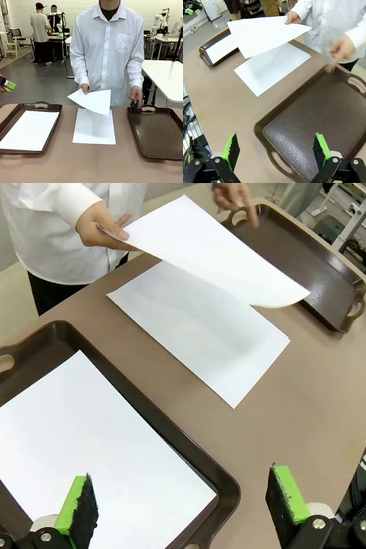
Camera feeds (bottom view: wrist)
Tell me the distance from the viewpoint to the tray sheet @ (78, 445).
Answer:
40.5 centimetres
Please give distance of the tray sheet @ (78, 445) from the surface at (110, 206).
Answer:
45.4 centimetres
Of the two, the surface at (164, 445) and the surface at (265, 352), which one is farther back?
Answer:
the surface at (265, 352)
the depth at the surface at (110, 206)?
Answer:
56.3 centimetres
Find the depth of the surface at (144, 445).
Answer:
43.2 centimetres
